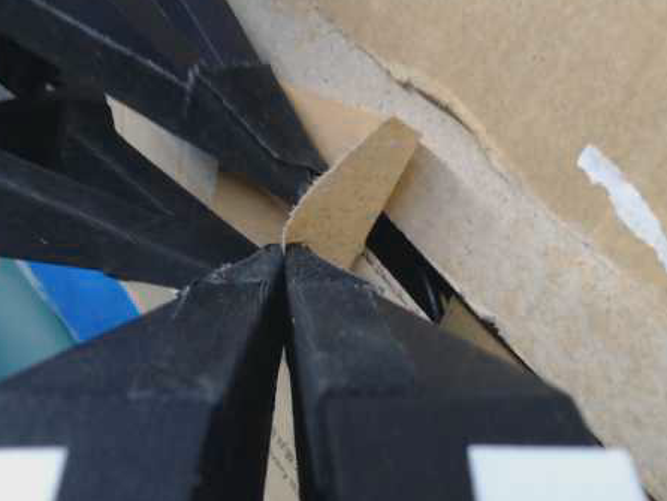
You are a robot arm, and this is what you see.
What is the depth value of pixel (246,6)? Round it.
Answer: From where the picture was taken, pixel (246,6) is about 9 inches away.
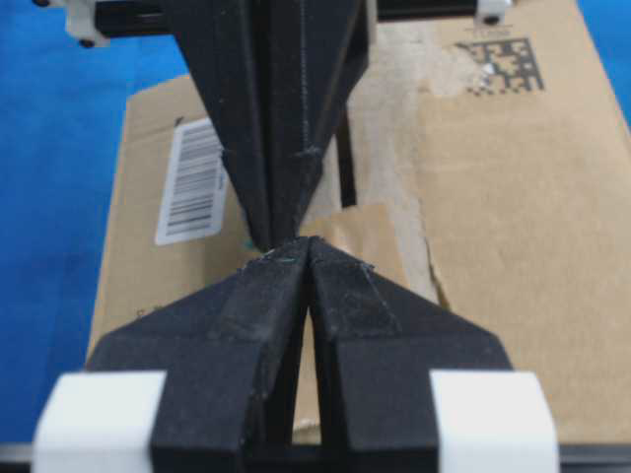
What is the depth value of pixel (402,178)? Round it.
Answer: From where the picture was taken, pixel (402,178) is about 9 inches away.
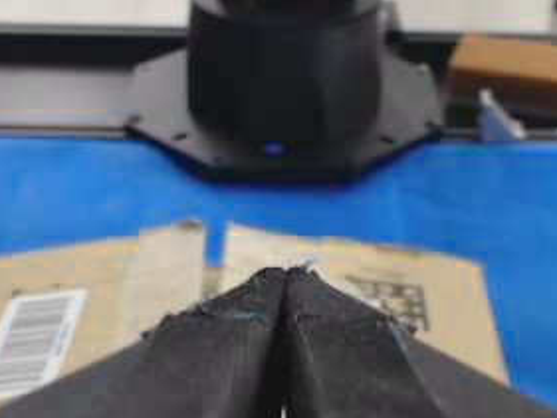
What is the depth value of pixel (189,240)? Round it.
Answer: From where the picture was taken, pixel (189,240) is about 19 inches away.
